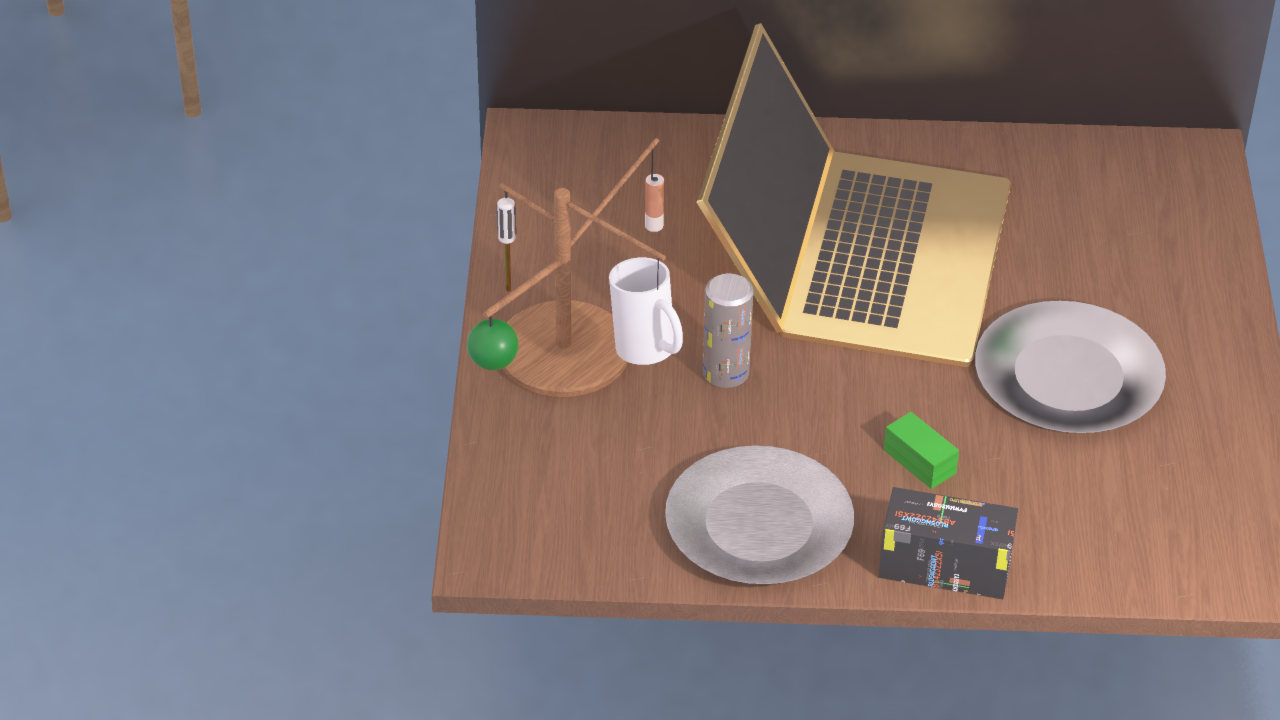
Say the depth of the battery at pixel (654, 203). Roughly is fine. Answer: Approx. 3.3 meters
Give me the depth of the mug at pixel (643, 312). Roughly is fine. Answer: Approx. 3.1 meters
Tell me the distance from the viewpoint to the can at pixel (727, 330). Roughly is fine. Answer: Approx. 3.2 meters
From the camera's point of view, is the laptop at pixel (848, 228) more than 2 meters away? Answer: Yep
What's the 3D distance the laptop at pixel (848, 228) to the battery at pixel (654, 203)? Roughly is fine. Answer: Approx. 0.3 meters
What's the camera depth reading for the spot at pixel (883, 640)? Roughly is fine. Answer: Approx. 3.9 meters
distance camera the spot at pixel (374, 608)
Roughly is fine. Answer: Approx. 4.0 meters
How much more distant than the spot at pixel (717, 313) is the spot at pixel (83, 490)? Roughly is fine. Answer: Approx. 1.0 meters
